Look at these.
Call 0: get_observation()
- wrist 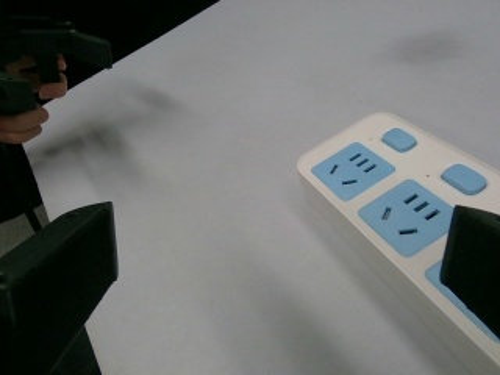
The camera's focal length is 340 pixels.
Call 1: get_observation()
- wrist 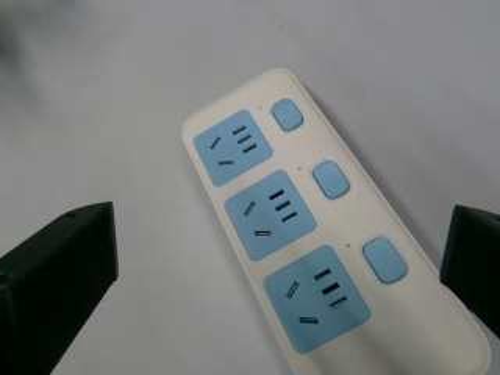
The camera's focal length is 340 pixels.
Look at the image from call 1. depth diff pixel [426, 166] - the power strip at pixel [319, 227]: 1.0 inches
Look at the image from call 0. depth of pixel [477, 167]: 6.5 inches
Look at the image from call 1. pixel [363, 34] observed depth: 8.4 inches
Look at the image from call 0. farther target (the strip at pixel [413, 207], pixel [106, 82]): pixel [106, 82]
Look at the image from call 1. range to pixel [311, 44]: 8.7 inches
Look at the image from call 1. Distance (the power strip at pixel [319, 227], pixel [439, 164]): 3.0 inches
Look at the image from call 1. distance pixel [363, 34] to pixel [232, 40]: 3.5 inches
